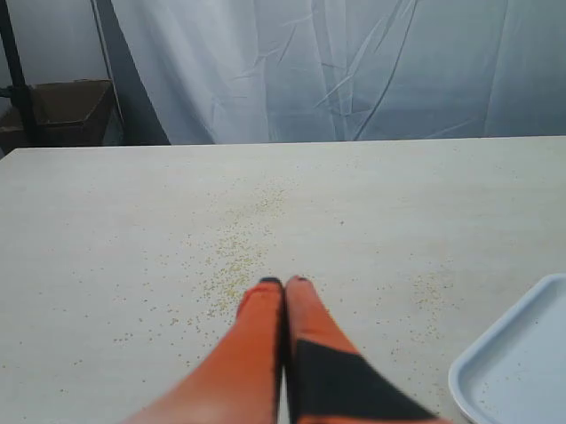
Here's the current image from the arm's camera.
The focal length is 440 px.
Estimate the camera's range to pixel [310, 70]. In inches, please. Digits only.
31.7
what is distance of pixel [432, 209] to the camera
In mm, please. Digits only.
528
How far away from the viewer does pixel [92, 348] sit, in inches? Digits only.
14.6
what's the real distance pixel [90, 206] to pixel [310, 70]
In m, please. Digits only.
0.461
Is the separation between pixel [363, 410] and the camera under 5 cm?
No
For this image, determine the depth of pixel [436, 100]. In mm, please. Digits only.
817
